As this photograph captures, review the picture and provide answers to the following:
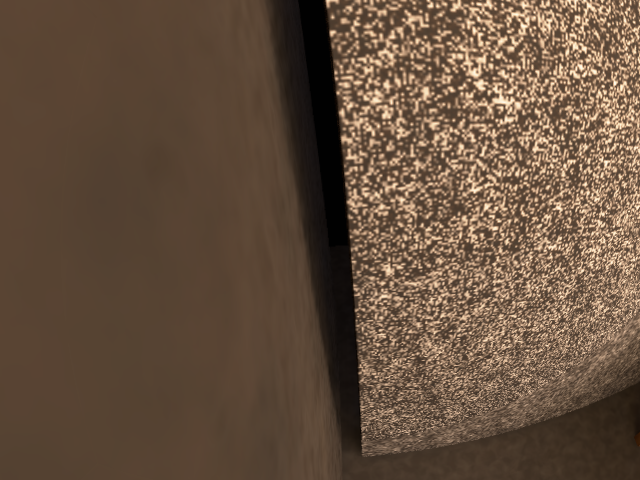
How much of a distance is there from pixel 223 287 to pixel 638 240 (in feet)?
2.539

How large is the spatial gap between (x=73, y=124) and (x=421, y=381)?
76.6 cm

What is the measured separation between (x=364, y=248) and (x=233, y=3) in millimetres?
359

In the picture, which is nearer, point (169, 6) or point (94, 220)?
point (94, 220)

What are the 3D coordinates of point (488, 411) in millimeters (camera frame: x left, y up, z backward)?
(-501, -510, -802)

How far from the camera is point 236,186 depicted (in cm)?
19.3

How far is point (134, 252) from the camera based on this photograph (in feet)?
0.284

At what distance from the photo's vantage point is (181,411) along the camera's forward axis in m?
0.098

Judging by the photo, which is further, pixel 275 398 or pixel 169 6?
pixel 275 398

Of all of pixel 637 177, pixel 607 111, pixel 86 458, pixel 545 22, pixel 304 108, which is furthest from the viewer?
pixel 304 108

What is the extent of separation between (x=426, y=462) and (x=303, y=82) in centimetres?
124.5

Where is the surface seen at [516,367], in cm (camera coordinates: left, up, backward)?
(-48.3, -31.3, -67.1)

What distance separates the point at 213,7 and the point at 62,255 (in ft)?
0.560

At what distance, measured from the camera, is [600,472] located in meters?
0.661

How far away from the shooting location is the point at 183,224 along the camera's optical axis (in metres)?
0.121

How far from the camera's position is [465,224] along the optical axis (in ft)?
1.472

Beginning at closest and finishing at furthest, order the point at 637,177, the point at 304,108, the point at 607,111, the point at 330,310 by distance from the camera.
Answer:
the point at 607,111 < the point at 637,177 < the point at 304,108 < the point at 330,310

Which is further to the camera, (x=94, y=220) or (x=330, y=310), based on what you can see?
(x=330, y=310)

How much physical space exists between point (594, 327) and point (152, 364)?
921mm

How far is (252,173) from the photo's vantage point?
0.234m

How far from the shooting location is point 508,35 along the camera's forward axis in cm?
29.9

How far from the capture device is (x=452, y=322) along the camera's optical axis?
0.566m

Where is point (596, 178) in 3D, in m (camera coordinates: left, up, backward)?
(-0.446, 0.099, -0.396)
